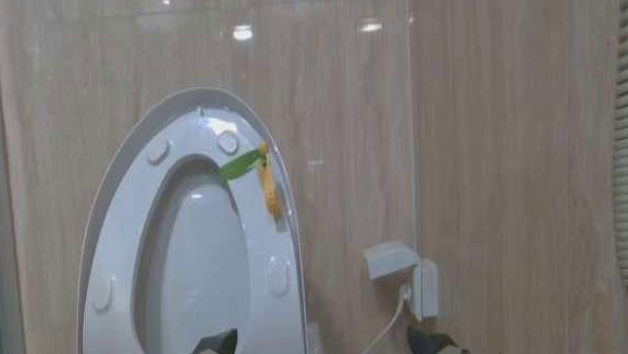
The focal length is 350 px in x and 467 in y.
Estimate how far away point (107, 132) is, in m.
0.920
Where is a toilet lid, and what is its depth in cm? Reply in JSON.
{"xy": [189, 258], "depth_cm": 65.4}
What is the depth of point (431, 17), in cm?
76.8
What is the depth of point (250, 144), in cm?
62.7
